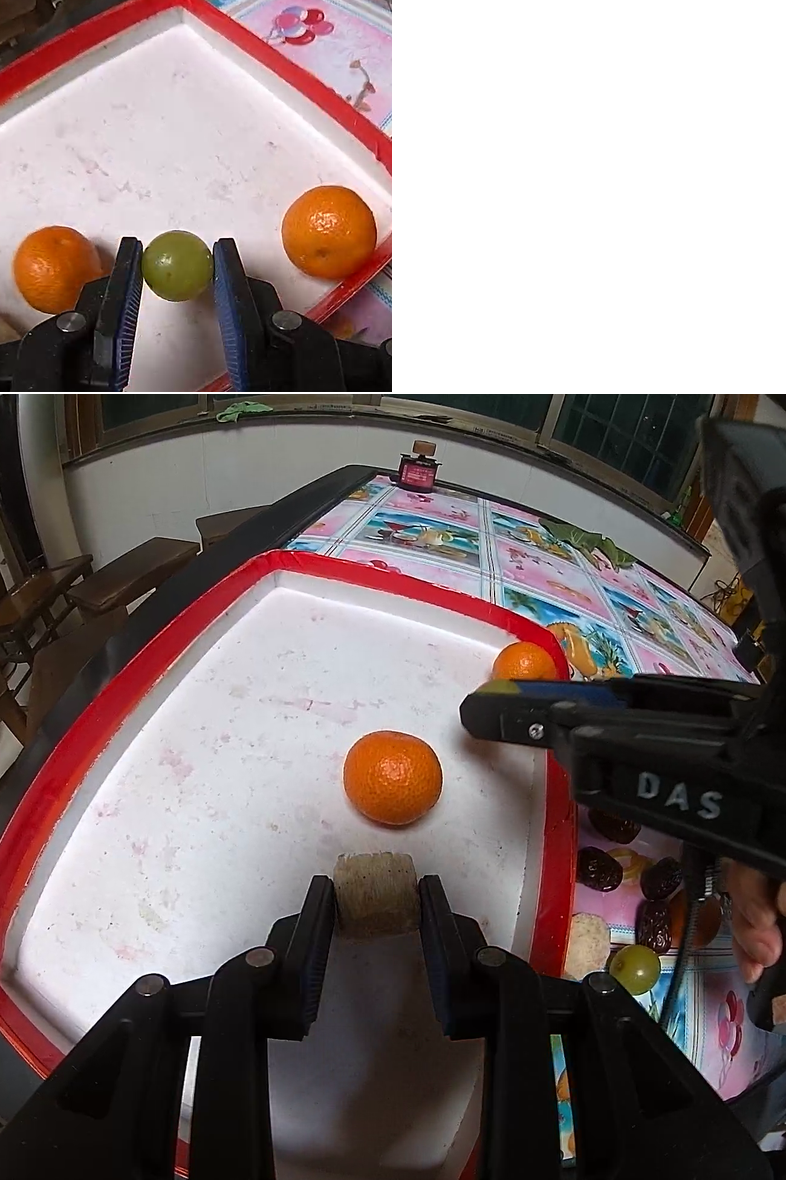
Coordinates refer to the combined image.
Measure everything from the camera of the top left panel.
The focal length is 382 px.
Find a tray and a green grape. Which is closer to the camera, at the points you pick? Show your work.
Tray: at (294, 82), depth ~ 18.1 cm
Green grape: at (178, 265), depth ~ 11.4 cm
Compare the depths: 11.4 < 18.1
Answer: green grape
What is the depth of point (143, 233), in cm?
16.7
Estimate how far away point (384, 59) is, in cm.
20.9
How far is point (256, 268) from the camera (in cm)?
14.9
